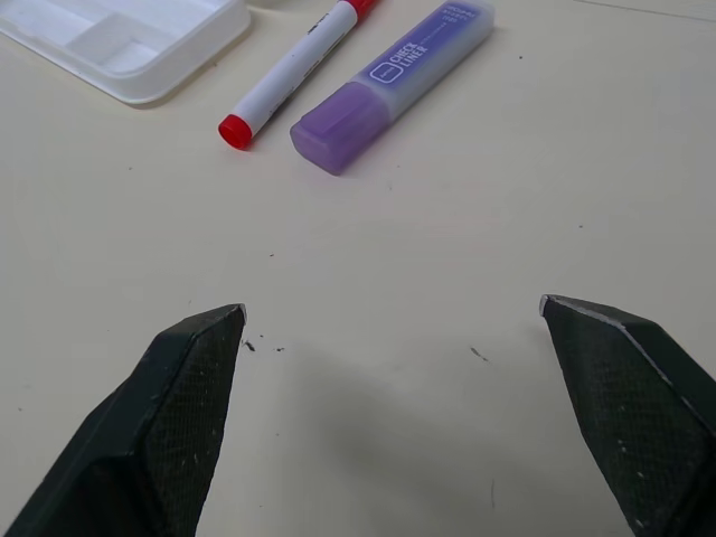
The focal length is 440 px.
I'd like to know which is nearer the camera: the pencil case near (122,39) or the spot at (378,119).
The spot at (378,119) is closest.
